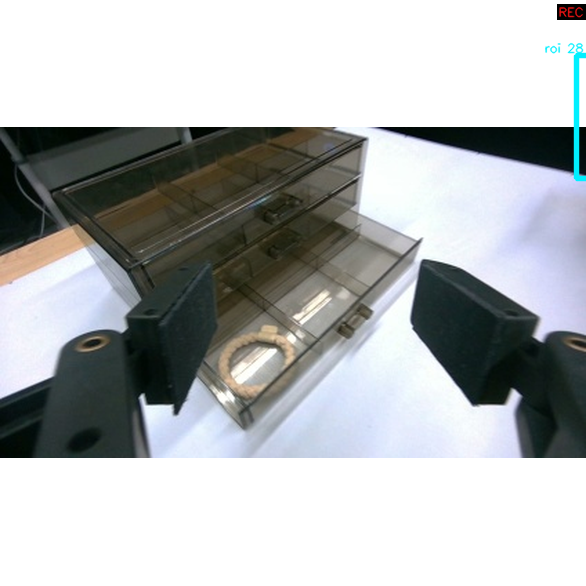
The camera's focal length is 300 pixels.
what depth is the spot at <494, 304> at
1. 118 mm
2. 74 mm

2.

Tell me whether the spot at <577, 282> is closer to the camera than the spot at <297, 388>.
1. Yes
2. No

2.

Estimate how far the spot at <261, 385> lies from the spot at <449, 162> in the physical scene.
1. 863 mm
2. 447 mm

2.

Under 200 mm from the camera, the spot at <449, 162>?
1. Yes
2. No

2.

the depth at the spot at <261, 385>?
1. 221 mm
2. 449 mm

1.

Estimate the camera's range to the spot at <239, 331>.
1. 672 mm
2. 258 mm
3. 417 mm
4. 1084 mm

2.

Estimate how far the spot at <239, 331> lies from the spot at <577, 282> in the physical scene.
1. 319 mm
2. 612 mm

1.

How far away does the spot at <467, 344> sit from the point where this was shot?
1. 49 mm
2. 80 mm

2.

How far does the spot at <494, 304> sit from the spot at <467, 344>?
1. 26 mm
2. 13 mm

2.

